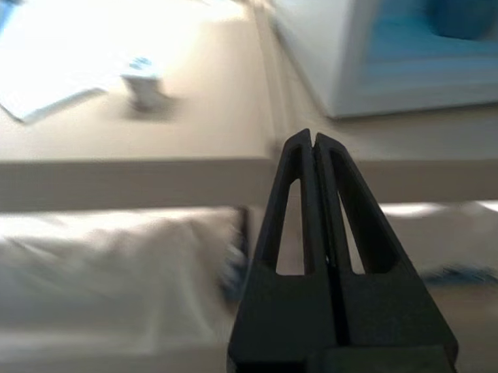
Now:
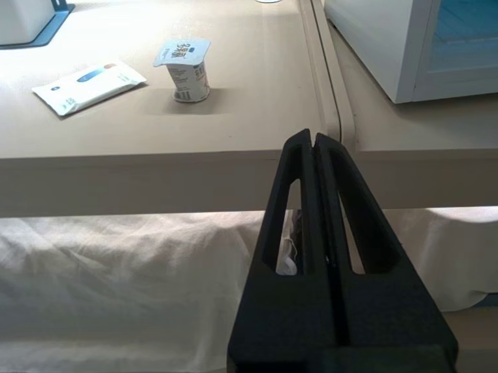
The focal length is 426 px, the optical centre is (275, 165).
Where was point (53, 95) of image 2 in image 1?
[11, 99]
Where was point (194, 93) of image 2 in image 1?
[149, 102]
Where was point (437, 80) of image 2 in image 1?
[366, 99]
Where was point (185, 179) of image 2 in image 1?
[142, 183]
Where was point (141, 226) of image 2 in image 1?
[95, 219]
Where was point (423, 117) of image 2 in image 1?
[354, 130]
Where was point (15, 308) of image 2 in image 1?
out of view
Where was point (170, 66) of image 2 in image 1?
[127, 77]
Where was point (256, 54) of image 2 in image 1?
[207, 62]
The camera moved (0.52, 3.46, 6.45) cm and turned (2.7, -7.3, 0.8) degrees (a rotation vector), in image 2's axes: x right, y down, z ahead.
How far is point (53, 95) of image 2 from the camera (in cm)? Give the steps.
In image 1: (11, 99)
Lens distortion: small
Without the rotation = (11, 99) rotated by (-2.7, 7.3, -0.8) degrees = (82, 126)
Parallax in y = 126 - 95 = 31 px
Pixels from centre = 126 - 165 = -39 px
Depth = (focal length * move down - pixels from centre * move ahead) / parallax = (426 * 3.46 - (-39) * 6.45) / 31 = (1473.96 - (-251.55)) / 31 = 1725.51 / 31 = 55.7 cm
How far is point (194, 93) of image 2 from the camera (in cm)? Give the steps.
In image 1: (149, 102)
Lens distortion: small
Without the rotation = (149, 102) rotated by (-2.7, 7.3, -0.8) degrees = (206, 125)
Parallax in y = 125 - 93 = 32 px
Pixels from centre = 125 - 165 = -40 px
Depth = (focal length * move down - pixels from centre * move ahead) / parallax = (426 * 3.46 - (-40) * 6.45) / 32 = (1473.96 - (-258)) / 32 = 1731.96 / 32 = 54.1 cm
